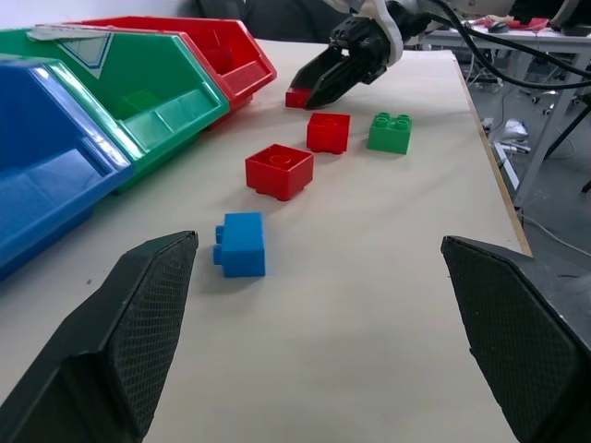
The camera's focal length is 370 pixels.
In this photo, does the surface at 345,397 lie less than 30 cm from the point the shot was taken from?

Yes

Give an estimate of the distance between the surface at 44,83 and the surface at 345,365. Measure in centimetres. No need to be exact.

Roughly 20 cm

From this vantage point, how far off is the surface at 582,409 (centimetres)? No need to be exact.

Roughly 6 cm

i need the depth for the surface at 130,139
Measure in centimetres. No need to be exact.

Roughly 20 cm

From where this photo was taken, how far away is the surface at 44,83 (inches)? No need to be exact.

Roughly 7 in

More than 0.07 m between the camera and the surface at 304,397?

Yes

